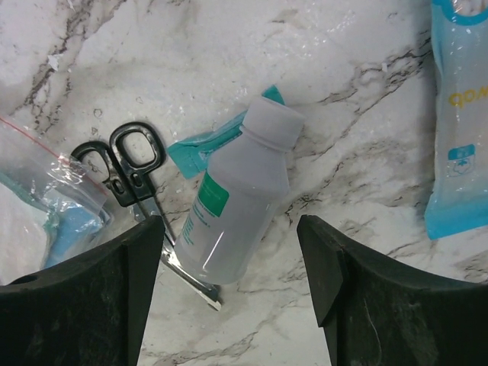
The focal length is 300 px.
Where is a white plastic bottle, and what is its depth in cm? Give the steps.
Position in the image: (236, 194)
Edges: (197, 277), (283, 105)
Size in the image = √((283 - 197)² + (277 - 105)²) = 192 px
True size ≈ 10.1 cm
Distance from the camera = focal length · true size / size in the image = 300 · 10.1 / 192 = 15.8 cm
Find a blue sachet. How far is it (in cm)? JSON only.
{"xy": [457, 114], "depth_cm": 15.5}
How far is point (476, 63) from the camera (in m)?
0.147
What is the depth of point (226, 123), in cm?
17.8
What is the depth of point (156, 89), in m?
0.176
